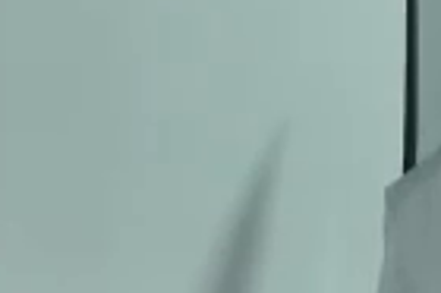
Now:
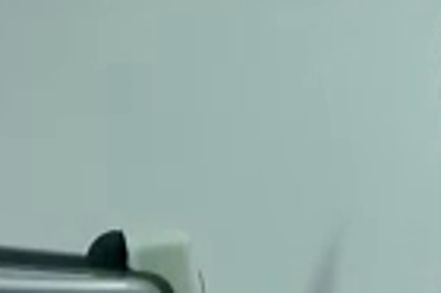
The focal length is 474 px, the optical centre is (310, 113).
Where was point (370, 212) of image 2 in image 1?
[313, 120]
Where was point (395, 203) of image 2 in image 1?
[342, 112]
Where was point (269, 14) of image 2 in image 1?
out of view
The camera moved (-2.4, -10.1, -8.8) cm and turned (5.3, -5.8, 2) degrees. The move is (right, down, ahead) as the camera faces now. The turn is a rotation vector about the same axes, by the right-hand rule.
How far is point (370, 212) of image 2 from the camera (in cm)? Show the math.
Match in image 1: (313, 120)
Lens distortion: small
Corrected for the turn = (313, 120) rotated by (-5.3, 5.8, -2) degrees = (362, 163)
Disparity in y = 163 - 212 = -49 px
Pixels from centre = 163 - 113 = 50 px
Depth = (focal length * move down - pixels from centre * move ahead) / disparity = (474 * (-10.1) - 50 * (-8.8)) / (-49) = (-4787.4 - (-440)) / (-49) = -4347.4 / (-49) = 88.7 cm
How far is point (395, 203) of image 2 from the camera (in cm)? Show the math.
Match in image 1: (342, 112)
Lens distortion: small
Corrected for the turn = (342, 112) rotated by (-5.3, 5.8, -2) degrees = (392, 154)
Disparity in y = 154 - 203 = -49 px
Pixels from centre = 154 - 113 = 41 px
Depth = (focal length * move down - pixels from centre * move ahead) / disparity = (474 * (-10.1) - 41 * (-8.8)) / (-49) = (-4787.4 - (-360.8)) / (-49) = -4426.6 / (-49) = 90.3 cm
